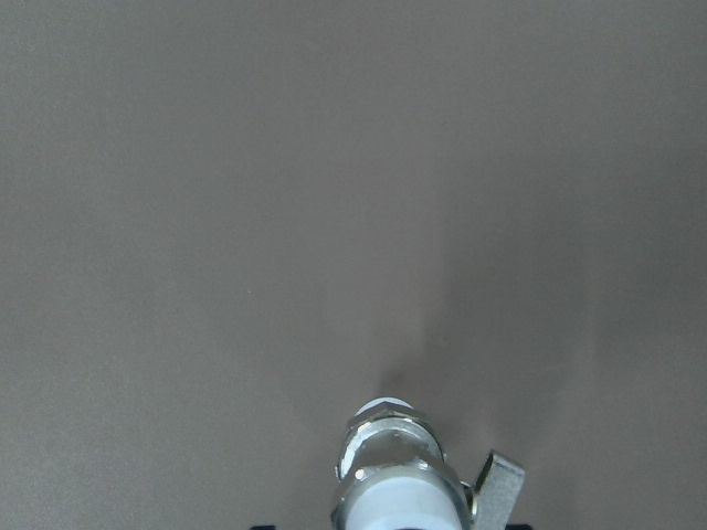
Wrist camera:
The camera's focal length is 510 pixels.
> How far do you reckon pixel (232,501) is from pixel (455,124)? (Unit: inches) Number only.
7.8
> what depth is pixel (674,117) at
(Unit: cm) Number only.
22.2
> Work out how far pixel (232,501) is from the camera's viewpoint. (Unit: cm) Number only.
23.4
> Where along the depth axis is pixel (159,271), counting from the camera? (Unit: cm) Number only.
22.8
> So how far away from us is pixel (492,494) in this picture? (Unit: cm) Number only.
17.7
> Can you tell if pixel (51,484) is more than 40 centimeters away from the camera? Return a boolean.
false
